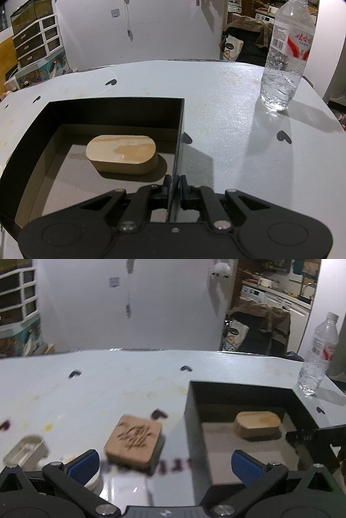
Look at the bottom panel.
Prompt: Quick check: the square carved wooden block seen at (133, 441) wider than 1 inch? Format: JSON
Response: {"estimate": true}

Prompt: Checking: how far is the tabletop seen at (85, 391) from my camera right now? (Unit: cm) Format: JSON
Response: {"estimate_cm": 36.1}

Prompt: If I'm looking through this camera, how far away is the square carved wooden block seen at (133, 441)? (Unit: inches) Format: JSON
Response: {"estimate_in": 10.1}

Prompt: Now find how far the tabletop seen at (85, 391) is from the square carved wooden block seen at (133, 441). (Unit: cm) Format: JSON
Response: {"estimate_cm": 17.0}

